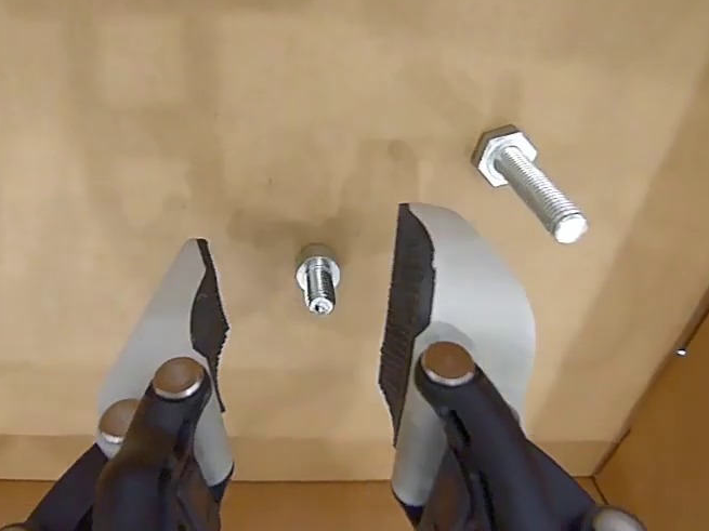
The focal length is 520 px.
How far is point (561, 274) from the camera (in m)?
0.158
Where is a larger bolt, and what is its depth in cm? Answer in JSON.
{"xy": [529, 182], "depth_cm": 11.5}
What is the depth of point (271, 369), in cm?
16.8
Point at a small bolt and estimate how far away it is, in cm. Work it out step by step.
Location: (316, 283)
Edge pixels: (312, 312), (322, 245)
Span in the image = sqrt((322 - 312)^2 + (312 - 245)^2) = 68 px
Actual span ≈ 1.8 cm
Distance = focal length * actual span / span in the image = 520 * 1.8 / 68 = 13.8 cm
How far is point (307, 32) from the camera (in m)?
0.114
